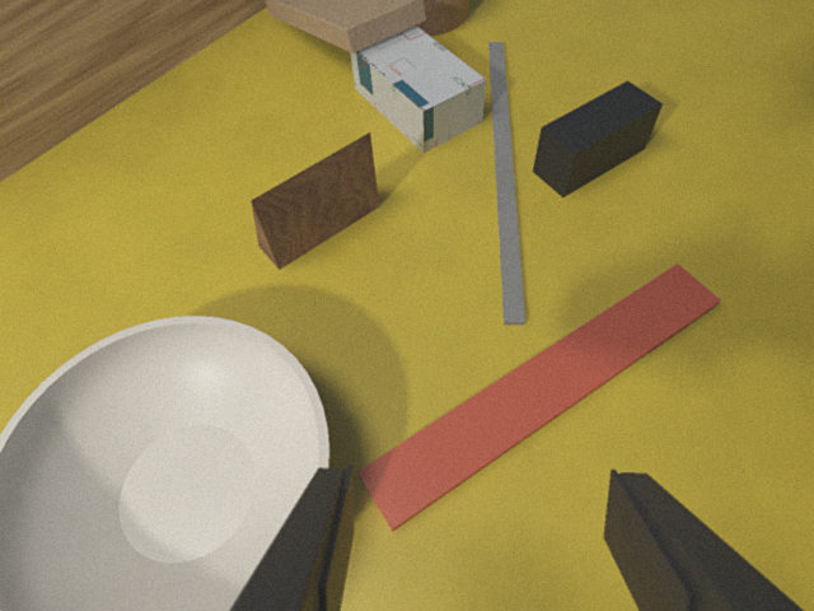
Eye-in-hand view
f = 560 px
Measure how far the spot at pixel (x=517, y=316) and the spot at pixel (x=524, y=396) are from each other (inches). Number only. 1.7
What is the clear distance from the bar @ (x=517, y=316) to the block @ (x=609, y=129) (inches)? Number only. 0.4
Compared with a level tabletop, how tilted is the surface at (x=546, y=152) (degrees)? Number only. 90
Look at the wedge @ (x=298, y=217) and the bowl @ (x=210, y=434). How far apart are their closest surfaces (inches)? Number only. 2.0
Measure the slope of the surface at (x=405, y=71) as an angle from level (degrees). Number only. 0
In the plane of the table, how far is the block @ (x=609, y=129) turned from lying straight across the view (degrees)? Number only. 34
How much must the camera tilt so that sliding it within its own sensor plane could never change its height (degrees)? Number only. 32
